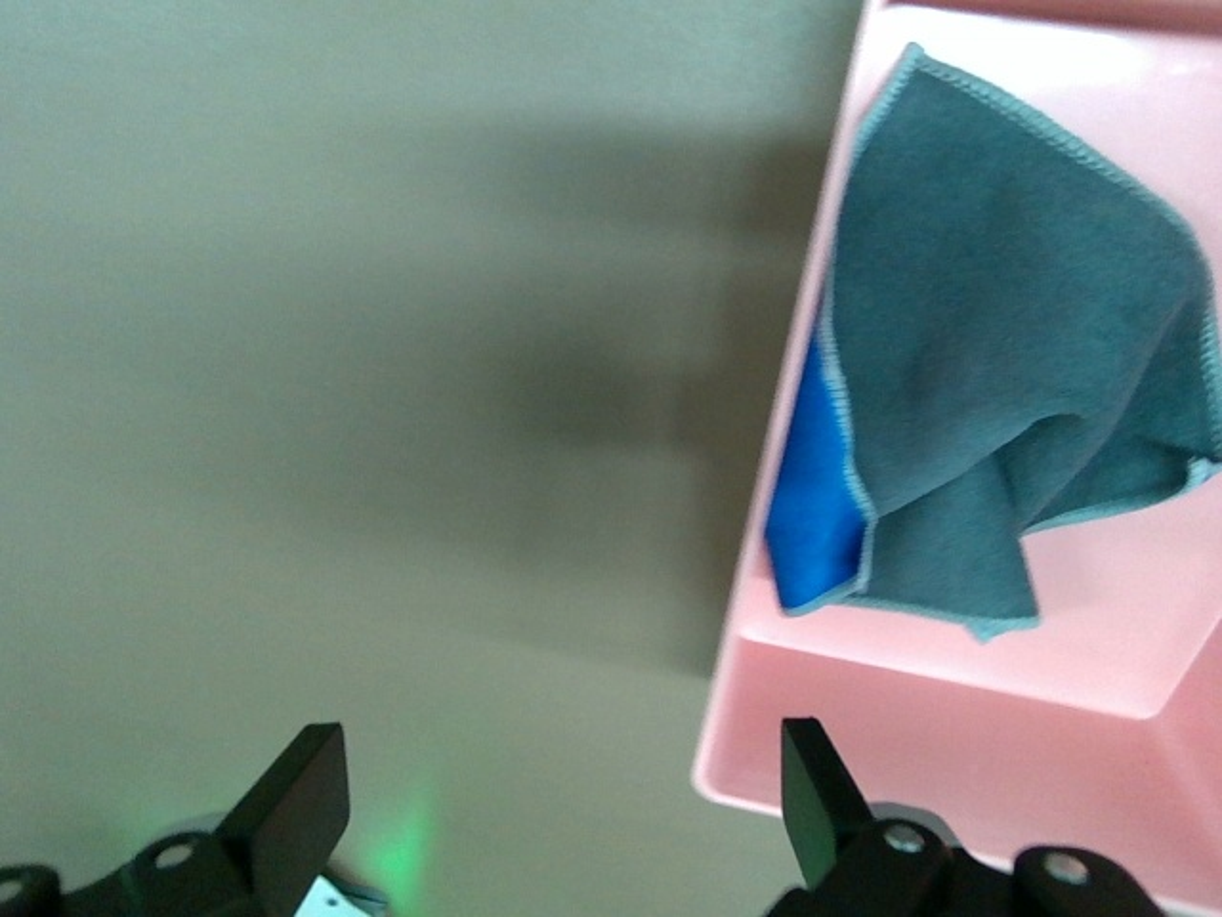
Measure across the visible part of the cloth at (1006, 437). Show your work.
True size ≈ 19.9 cm
Opposite edges: (963, 622), (1077, 140)
Size in the image = √((1077 − 963)² + (622 − 140)²) = 495 px
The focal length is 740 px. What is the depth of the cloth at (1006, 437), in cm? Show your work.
Distance from the camera = focal length × true size ÷ size in the image = 740 × 19.9 ÷ 495 = 29.7 cm
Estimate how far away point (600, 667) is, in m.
0.436
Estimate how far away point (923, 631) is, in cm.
38.1
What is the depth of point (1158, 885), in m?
0.308
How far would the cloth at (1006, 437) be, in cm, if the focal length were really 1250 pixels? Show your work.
Distance from the camera = focal length × true size ÷ size in the image = 1250 × 19.9 ÷ 495 = 50.3 cm
